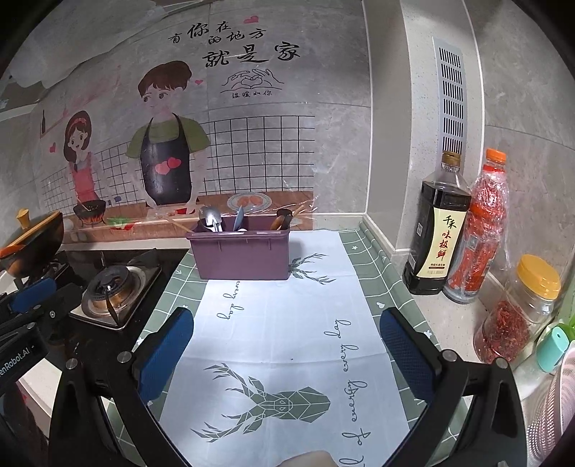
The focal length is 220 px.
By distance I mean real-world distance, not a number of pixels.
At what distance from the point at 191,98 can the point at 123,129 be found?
0.236 meters

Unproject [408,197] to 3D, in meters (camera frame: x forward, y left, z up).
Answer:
(0.357, -0.224, 0.086)

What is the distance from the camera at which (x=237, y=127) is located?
1.549 ft

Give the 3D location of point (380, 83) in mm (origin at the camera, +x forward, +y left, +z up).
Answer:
(367, -211, 361)

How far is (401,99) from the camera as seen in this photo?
11.93 inches

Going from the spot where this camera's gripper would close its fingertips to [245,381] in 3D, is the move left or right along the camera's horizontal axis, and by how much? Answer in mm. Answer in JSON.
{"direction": "left", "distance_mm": 53}

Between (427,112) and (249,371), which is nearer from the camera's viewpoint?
(249,371)

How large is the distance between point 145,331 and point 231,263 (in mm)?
206

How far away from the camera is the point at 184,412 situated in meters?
0.191

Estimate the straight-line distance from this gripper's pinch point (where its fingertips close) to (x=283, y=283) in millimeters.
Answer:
291

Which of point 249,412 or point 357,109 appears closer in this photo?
point 249,412

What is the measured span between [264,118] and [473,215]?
0.484m

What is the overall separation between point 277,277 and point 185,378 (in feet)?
0.826

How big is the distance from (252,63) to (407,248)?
54.7cm

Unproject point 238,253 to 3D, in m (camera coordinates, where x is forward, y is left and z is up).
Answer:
(0.398, 0.088, -0.018)

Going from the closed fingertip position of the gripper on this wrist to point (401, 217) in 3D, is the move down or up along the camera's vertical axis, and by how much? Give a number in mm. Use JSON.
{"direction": "up", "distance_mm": 87}

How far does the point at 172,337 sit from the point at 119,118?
68.6cm

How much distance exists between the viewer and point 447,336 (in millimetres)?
271

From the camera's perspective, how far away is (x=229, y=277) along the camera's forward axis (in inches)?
16.79

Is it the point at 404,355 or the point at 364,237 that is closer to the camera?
the point at 404,355

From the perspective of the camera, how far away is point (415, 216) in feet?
1.217

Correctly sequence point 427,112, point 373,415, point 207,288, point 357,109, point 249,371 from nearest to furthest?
1. point 373,415
2. point 249,371
3. point 427,112
4. point 207,288
5. point 357,109

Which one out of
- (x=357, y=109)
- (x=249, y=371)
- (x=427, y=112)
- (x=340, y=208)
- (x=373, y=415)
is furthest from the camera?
(x=340, y=208)

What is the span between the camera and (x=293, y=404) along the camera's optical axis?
0.212 m

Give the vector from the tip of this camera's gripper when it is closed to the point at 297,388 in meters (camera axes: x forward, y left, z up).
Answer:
(0.103, -0.012, -0.143)

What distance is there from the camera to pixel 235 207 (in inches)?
22.58

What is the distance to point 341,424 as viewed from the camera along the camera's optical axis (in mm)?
183
